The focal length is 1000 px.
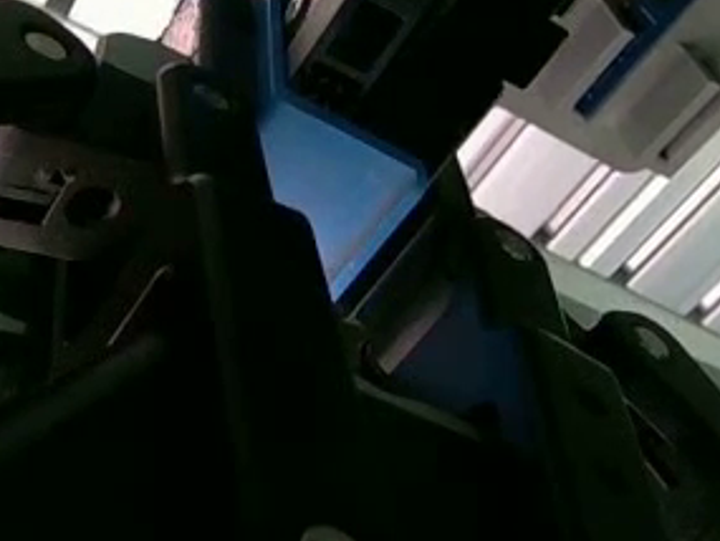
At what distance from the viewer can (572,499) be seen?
86mm

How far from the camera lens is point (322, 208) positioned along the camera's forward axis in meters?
0.135

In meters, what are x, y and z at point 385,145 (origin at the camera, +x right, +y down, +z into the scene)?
(0.003, -0.016, 0.132)

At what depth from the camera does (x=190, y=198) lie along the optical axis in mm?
92

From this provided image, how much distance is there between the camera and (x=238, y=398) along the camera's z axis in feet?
0.244

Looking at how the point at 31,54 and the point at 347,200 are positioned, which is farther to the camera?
the point at 347,200

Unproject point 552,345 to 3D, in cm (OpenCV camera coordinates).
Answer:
(1.9, 0.7, 10.6)

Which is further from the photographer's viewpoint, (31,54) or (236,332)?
(31,54)

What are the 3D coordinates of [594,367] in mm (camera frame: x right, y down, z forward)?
(23, 9, 106)

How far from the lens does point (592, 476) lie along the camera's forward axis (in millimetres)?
90

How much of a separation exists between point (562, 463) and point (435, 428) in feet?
0.038

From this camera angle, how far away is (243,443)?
0.233 ft

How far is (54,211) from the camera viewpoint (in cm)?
10.4

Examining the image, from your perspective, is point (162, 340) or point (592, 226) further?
point (592, 226)

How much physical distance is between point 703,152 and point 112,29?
21.3cm

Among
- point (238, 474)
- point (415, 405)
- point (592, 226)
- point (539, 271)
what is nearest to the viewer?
point (238, 474)

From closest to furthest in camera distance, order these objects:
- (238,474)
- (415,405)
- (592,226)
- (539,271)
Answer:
(238,474), (415,405), (539,271), (592,226)

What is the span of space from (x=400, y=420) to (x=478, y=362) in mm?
19

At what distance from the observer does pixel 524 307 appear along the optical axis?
0.379ft

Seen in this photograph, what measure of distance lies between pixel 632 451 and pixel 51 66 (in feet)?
0.224

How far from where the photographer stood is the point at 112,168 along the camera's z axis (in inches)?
4.16

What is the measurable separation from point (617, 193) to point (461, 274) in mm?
270

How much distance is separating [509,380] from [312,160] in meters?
0.042
